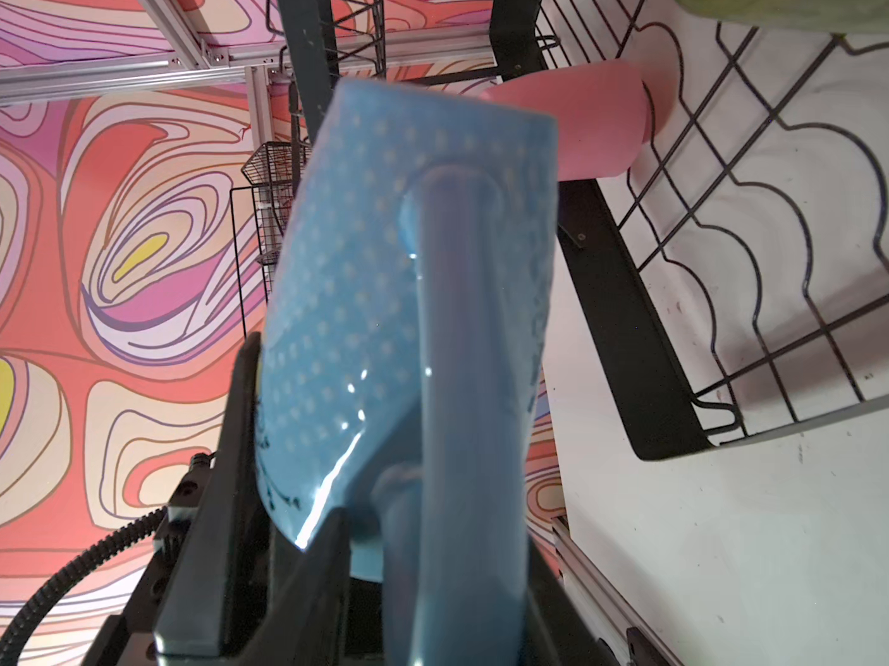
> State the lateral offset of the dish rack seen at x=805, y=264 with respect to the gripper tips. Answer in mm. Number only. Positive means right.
186
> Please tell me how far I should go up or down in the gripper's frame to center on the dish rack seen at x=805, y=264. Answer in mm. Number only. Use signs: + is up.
7
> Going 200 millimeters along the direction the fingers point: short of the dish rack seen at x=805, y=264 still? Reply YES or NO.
NO
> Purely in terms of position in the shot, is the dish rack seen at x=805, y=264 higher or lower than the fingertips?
higher
